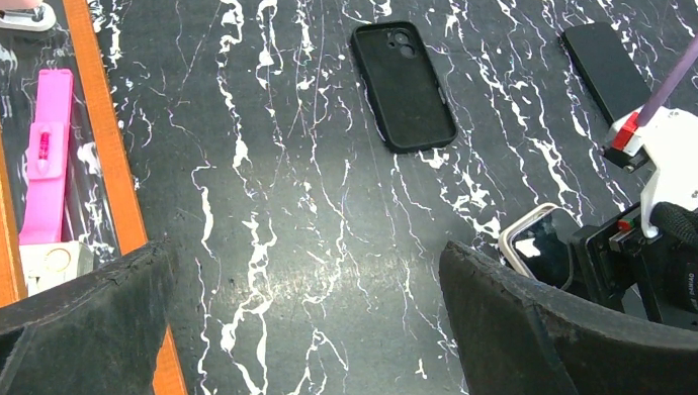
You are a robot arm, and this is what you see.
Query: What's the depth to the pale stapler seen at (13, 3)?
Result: 34.1 cm or so.
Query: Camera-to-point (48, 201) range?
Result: Looks like 31.4 cm.
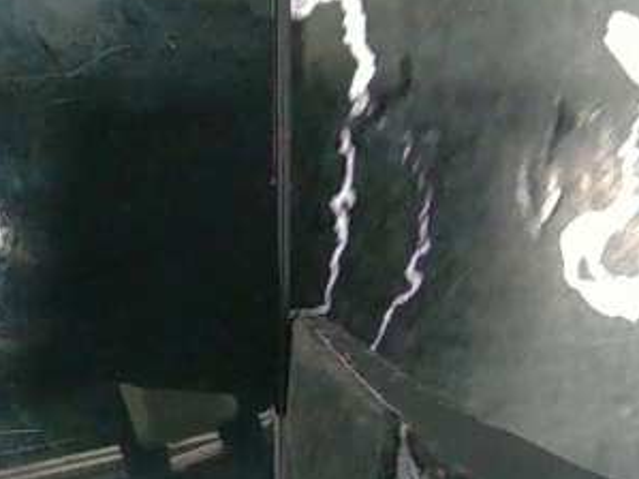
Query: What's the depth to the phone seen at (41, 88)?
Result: 12.6 cm or so.
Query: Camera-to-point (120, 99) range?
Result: Looks like 12.8 cm.
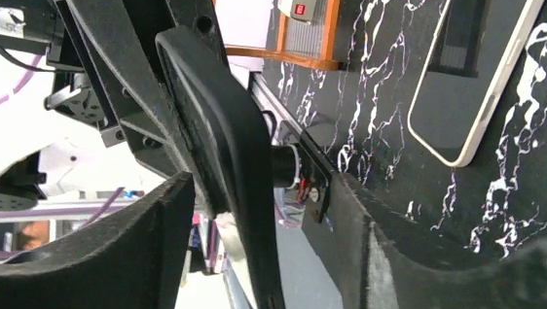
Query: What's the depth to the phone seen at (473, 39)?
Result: 29.1 cm or so.
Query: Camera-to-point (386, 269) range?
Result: Looks like 6.3 cm.
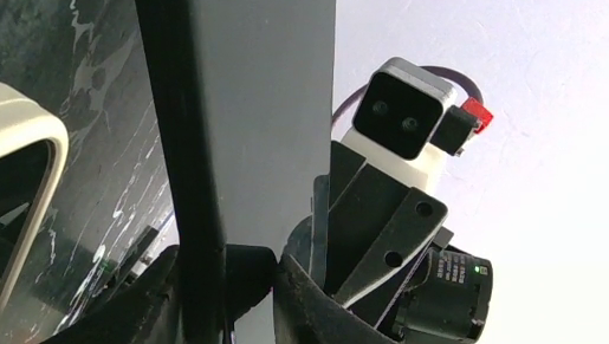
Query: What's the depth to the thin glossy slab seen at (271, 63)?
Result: 13.3 cm or so.
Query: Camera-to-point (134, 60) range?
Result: Looks like 13.0 cm.
